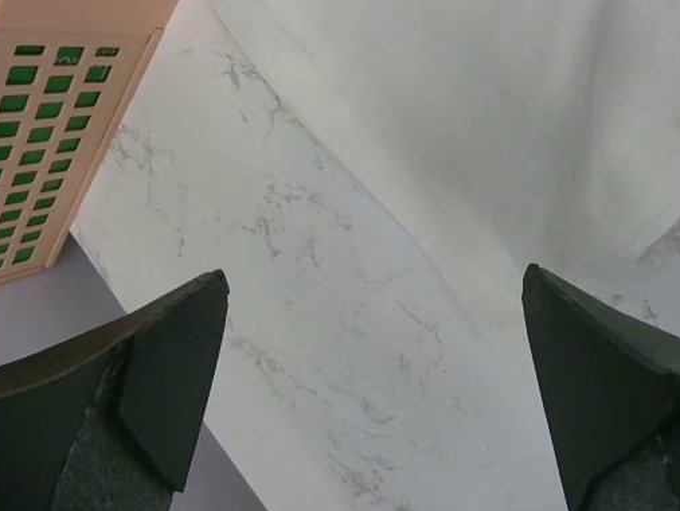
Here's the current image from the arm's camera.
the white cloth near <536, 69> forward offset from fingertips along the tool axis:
9 cm.
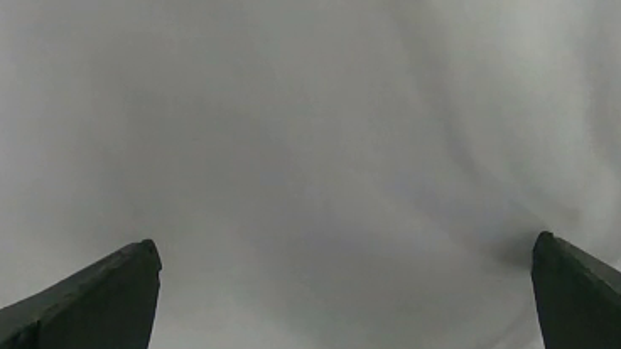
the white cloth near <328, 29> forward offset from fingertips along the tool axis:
3 cm.
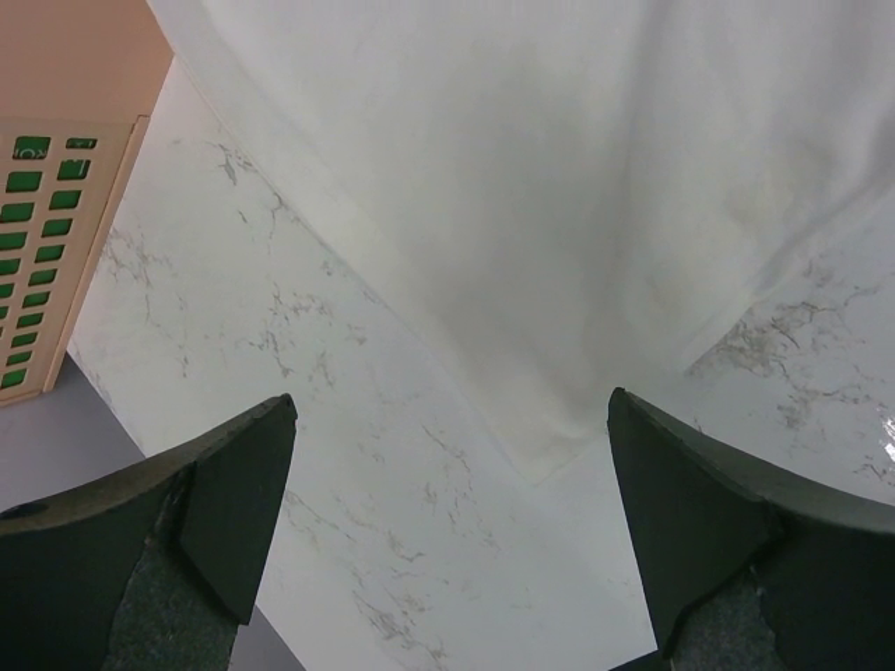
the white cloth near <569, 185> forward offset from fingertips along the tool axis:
7 cm.
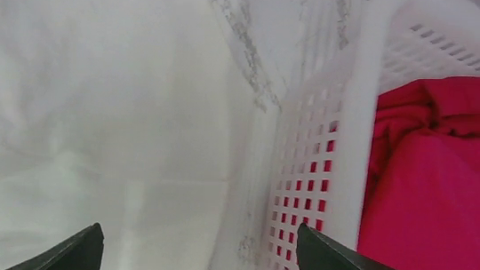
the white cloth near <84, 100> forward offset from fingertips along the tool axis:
8 cm.
